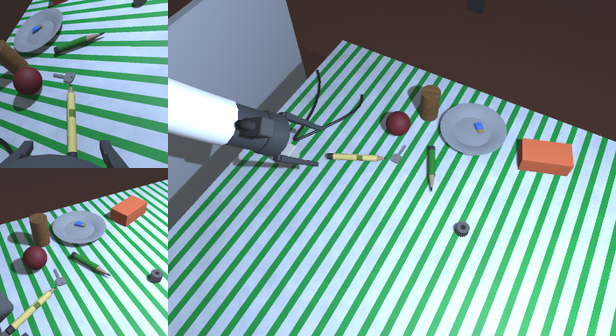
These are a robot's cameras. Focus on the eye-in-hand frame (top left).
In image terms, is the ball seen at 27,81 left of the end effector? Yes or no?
yes
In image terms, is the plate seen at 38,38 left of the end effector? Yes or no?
yes
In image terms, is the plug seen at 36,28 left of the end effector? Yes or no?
yes
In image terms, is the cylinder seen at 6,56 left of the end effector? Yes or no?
yes
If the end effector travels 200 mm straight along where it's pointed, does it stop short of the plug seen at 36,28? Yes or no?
yes
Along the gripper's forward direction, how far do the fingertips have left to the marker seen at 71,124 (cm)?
10.1 cm
